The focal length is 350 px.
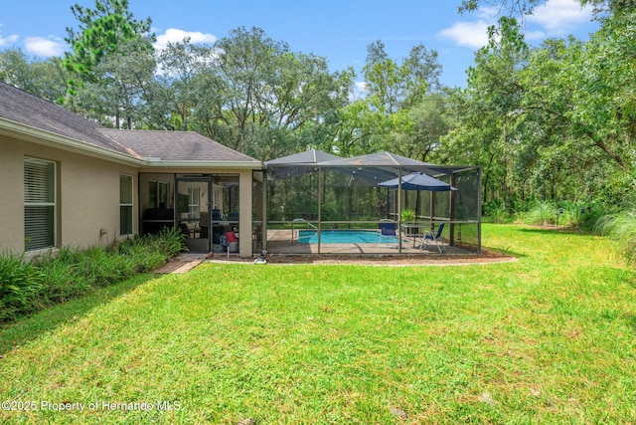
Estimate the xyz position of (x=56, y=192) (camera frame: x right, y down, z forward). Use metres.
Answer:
(-4.98, -0.38, 6.75)

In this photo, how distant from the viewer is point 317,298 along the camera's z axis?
5.61m

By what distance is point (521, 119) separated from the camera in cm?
1830

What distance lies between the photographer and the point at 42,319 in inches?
178

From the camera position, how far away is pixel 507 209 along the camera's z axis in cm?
2380

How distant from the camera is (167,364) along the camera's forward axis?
340cm

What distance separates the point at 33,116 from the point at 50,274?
9.89 feet

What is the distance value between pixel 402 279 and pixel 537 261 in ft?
14.3

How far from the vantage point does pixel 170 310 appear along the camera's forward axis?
4961mm

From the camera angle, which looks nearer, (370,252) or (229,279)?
(229,279)

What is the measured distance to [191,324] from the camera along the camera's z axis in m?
4.42

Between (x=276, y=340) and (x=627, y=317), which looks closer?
(x=276, y=340)

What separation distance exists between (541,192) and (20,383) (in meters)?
19.8

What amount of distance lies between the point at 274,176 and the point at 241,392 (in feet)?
28.1

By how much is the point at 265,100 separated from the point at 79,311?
752 inches

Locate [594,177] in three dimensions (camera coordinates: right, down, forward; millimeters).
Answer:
(12369, -1554, 15852)

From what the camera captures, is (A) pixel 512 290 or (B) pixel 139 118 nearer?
(A) pixel 512 290

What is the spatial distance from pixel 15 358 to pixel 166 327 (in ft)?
4.60

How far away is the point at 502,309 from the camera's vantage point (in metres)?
5.13

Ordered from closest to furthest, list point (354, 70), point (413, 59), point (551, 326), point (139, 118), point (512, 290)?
point (551, 326) → point (512, 290) → point (139, 118) → point (354, 70) → point (413, 59)

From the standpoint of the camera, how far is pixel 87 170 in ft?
25.1

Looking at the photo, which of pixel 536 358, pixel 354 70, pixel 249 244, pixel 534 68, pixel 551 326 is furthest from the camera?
pixel 354 70

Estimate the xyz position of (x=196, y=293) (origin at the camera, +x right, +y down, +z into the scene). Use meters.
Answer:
(-2.00, 1.33, 5.84)
